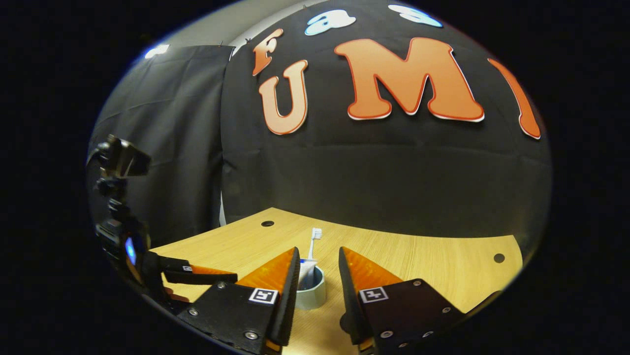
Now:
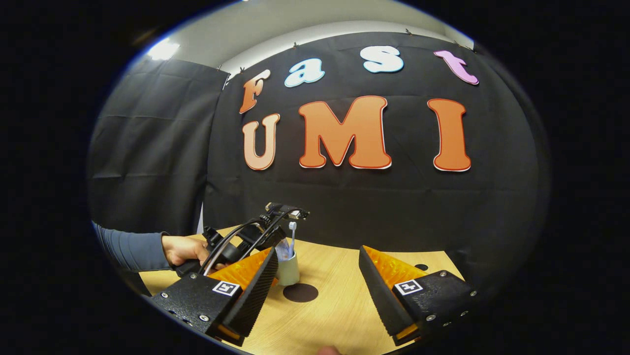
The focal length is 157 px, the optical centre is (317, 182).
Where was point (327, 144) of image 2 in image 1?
[389, 85]
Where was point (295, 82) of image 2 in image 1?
[319, 29]
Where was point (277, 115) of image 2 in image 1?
[304, 61]
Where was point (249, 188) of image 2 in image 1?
[276, 159]
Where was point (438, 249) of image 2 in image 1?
[509, 234]
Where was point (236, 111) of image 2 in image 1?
[248, 75]
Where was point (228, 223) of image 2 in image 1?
[254, 207]
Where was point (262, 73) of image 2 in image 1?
[272, 33]
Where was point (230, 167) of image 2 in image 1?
[249, 138]
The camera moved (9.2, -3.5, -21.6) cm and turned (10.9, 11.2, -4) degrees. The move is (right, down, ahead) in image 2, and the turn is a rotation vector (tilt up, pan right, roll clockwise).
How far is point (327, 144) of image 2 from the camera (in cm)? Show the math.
Same point in image 1: (389, 85)
Lens distortion: too large to triangulate
Depth ~ 57.7 cm
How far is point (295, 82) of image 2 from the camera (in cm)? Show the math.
Same point in image 1: (319, 29)
Lens distortion: too large to triangulate
Depth ~ 63.4 cm
